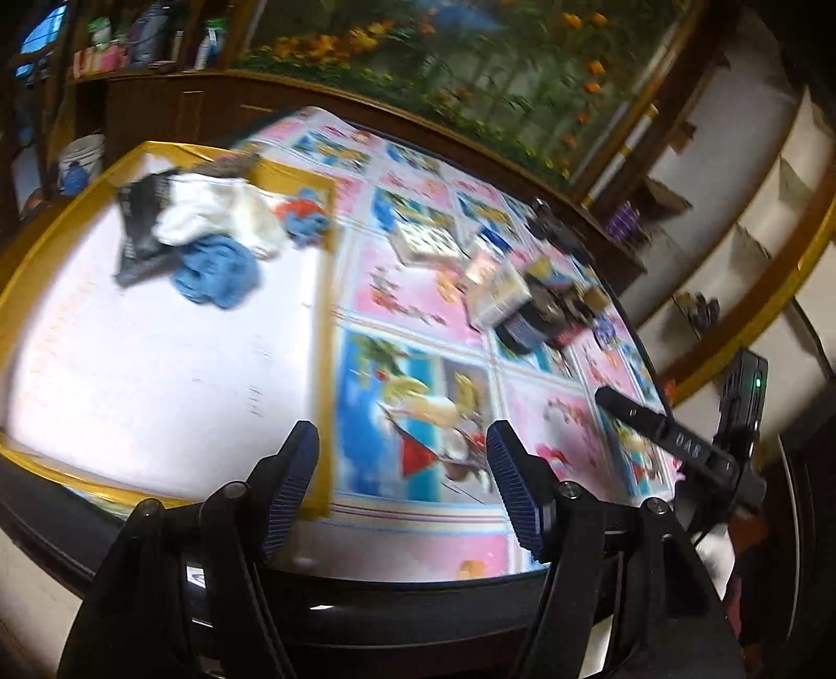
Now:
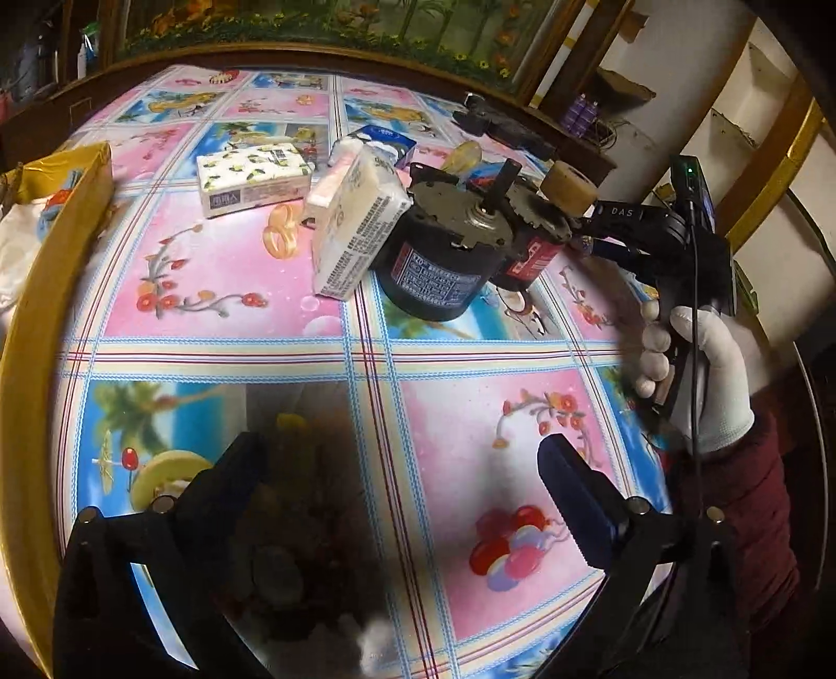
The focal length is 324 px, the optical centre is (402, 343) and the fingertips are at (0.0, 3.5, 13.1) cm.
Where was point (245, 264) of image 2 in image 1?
[430, 299]
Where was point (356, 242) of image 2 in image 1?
[502, 306]
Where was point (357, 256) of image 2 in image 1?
[499, 313]
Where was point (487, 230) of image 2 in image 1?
[555, 315]
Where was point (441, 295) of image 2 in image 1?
[529, 342]
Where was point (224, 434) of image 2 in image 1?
[433, 377]
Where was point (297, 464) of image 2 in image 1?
[466, 398]
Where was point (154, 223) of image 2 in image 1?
[366, 253]
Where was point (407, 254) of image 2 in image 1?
[518, 317]
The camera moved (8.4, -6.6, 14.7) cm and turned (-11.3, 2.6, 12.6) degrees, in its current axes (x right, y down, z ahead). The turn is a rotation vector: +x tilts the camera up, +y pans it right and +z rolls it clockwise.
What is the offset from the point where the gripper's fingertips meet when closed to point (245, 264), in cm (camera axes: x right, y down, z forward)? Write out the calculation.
Match in image 1: (430, 299)
Lens distortion: too large to triangulate
Depth by eye ~ 15.8 cm
Right of the camera ~ -8.5 cm
Down from the camera ~ -4.3 cm
Offset = (right, down, depth) - fingertips = (-8.5, -4.3, 15.8) - (0.0, 3.5, 13.1) = (-8.5, -7.8, 2.7) cm
Would the fingertips close on that exact spot? no
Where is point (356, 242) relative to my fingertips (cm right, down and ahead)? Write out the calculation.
Match in image 1: (502, 306)
Lens distortion: too large to triangulate
Depth by eye ~ 13.3 cm
Right of the camera ~ -2.0 cm
Down from the camera ~ -4.3 cm
Offset = (right, down, depth) - fingertips = (-2.0, -4.3, 13.3) - (0.0, 3.5, 13.1) = (-2.0, -7.8, 0.2) cm
Would the fingertips close on that exact spot? no
